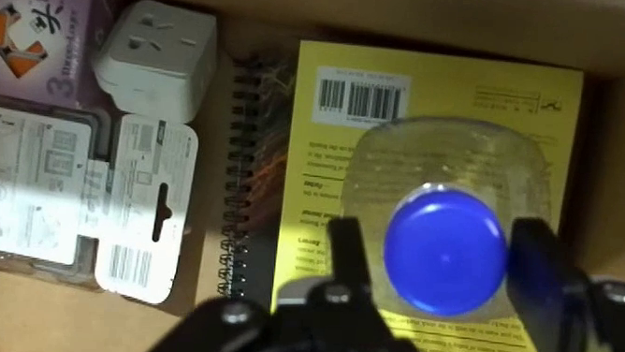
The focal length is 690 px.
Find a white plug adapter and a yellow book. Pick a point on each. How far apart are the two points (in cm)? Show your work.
White plug adapter: pixel (157, 57), depth ~ 33.9 cm
Yellow book: pixel (365, 85), depth ~ 34.3 cm
Difference across the image ~ 10.4 cm
Depth difference = 34.3 - 33.9 = 0.4 cm
Straight-line distance = sqrt(difference across the image**2 + depth difference**2) = sqrt(10.4**2 + 0.4**2) = 10.4 cm
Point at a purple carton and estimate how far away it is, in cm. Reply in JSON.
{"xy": [40, 13], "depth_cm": 33.2}
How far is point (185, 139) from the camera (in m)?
0.367
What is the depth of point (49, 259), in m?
0.383
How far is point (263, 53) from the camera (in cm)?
37.6
